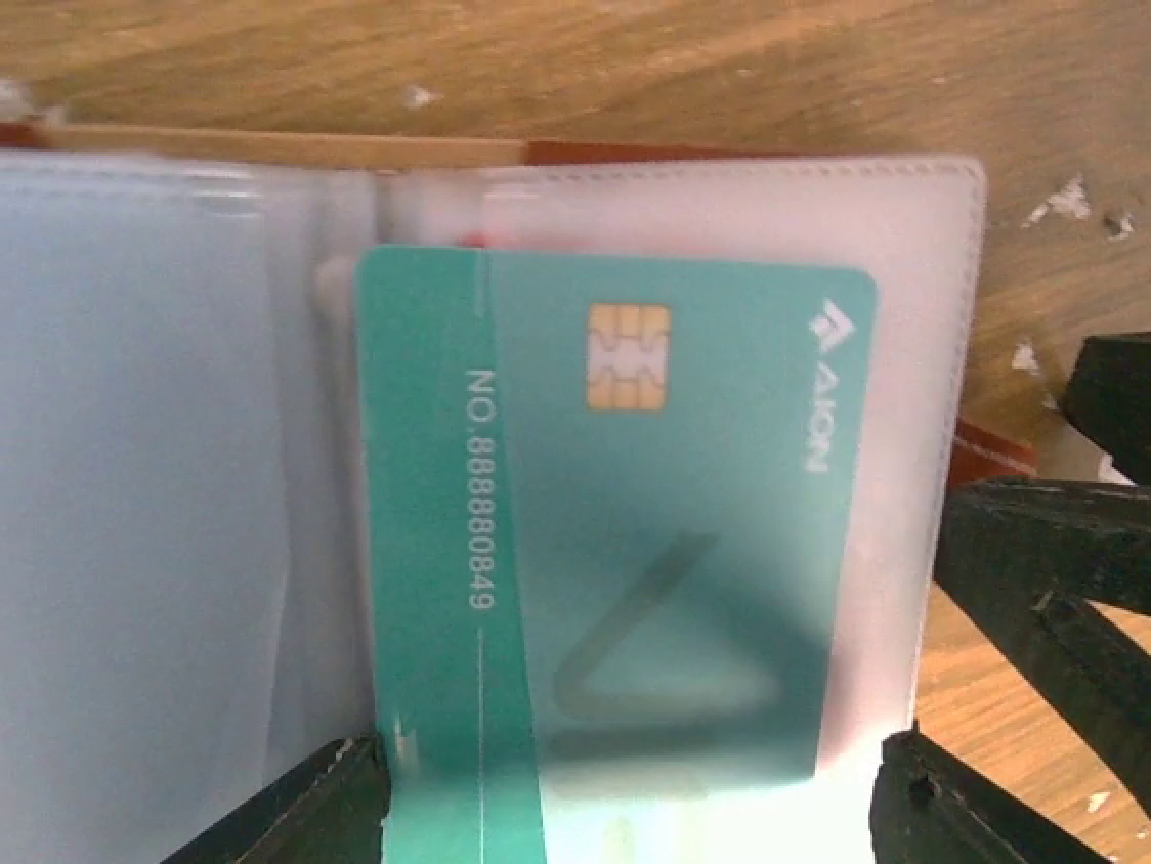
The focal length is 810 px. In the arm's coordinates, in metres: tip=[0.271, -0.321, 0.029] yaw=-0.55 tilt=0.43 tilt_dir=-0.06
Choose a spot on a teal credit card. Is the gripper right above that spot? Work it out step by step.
Teal credit card: pixel (611, 445)
Where the gripper would land: (617, 776)
Error right in the picture ≈ 0.000 m
Error up in the picture ≈ 0.041 m
Picture right, in the arm's axes = (cos(yaw), sin(yaw)) = (cos(-0.55), sin(-0.55)) = (0.853, -0.523)
Picture up, in the arm's axes = (-sin(yaw), cos(yaw)) = (0.523, 0.853)
Move = error right · picture right + error up · picture up = 0.000 · (0.853, -0.523) + 0.041 · (0.523, 0.853) = (0.021, 0.035) m
Goal = tip + move = (0.271, -0.321) + (0.021, 0.035) = (0.292, -0.286) m
Length of the move = √(0.021² + 0.035²) = 0.041 m
Lined up (within 0.02 m)? 0.041 ≥ 0.02, so no
